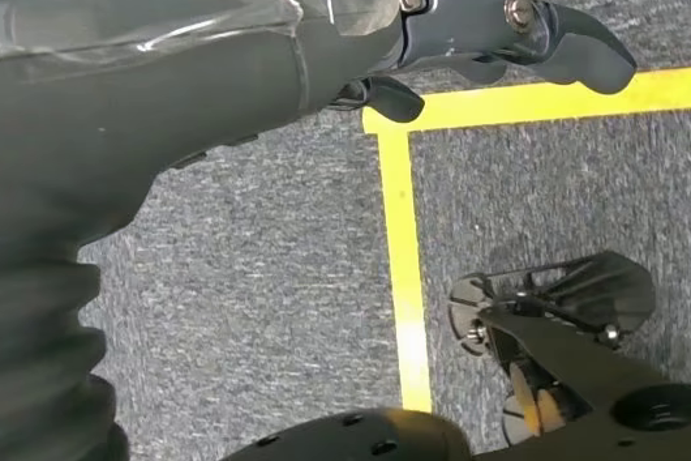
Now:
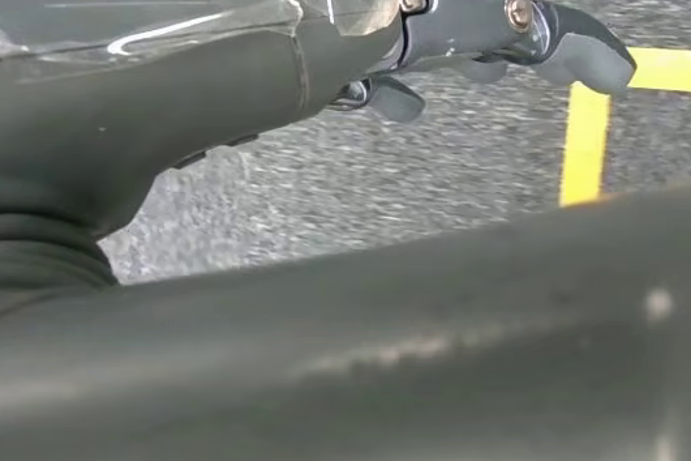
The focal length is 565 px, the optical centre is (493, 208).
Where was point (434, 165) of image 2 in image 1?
hidden
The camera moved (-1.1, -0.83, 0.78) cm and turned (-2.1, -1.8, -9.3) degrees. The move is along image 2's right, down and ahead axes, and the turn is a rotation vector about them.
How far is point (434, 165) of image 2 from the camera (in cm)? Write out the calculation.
In image 1: hidden, so can't triangulate
Estimated depth ≈ 50.3 cm
